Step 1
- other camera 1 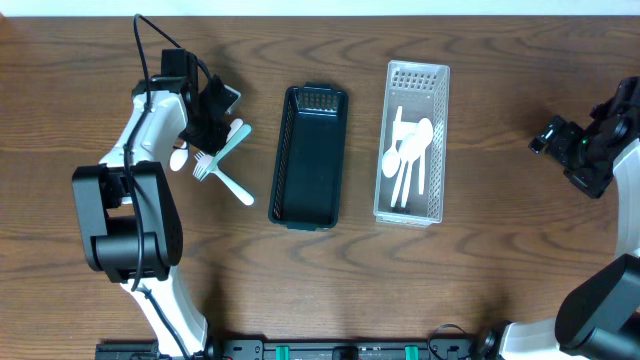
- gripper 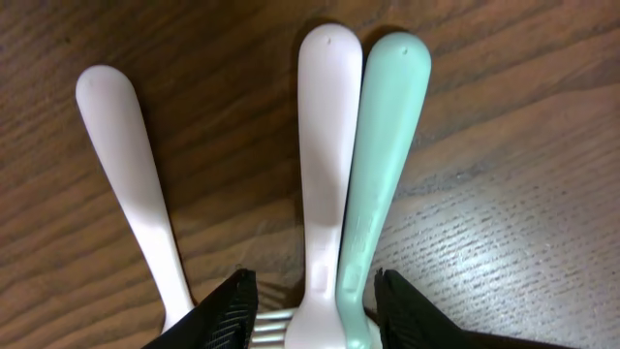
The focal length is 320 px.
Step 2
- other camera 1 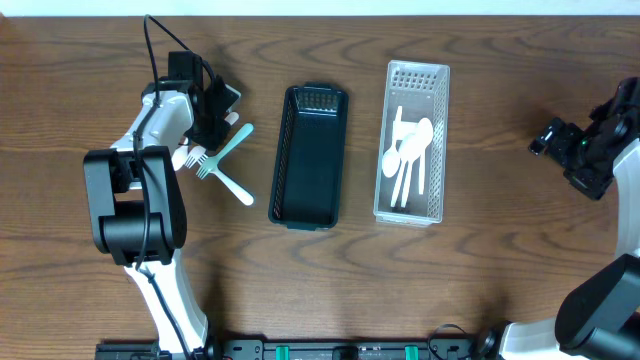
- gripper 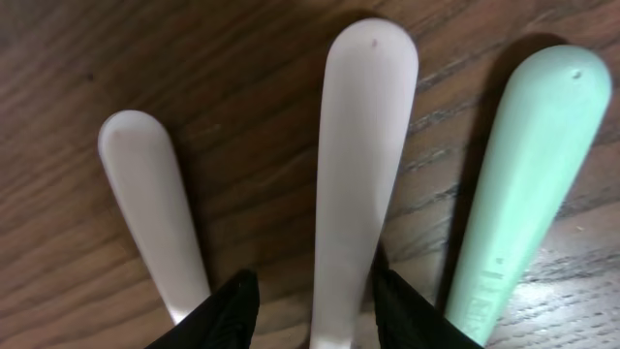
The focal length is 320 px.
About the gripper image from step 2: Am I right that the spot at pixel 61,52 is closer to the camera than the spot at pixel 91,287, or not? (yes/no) Yes
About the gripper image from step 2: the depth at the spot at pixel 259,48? The estimated depth of the spot at pixel 259,48 from the camera is 8.2 cm.
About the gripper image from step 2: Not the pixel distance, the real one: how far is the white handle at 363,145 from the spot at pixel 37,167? A string stretched from the white handle at 363,145 to the spot at pixel 37,167 would measure 10.6 cm.
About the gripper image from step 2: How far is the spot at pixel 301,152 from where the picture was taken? The spot at pixel 301,152 is at a depth of 8.8 cm.
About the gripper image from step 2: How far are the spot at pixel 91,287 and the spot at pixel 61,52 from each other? The distance separating the spot at pixel 91,287 and the spot at pixel 61,52 is roughly 7.9 cm.
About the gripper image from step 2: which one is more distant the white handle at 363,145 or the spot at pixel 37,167 Comparing how far the white handle at 363,145 and the spot at pixel 37,167 are from the camera, the farther is the spot at pixel 37,167.
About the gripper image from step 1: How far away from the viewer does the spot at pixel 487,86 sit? The distance from the camera to the spot at pixel 487,86 is 11.3 cm.
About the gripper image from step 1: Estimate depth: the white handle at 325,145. Looking through the camera, the white handle at 325,145 is about 11.5 cm away.
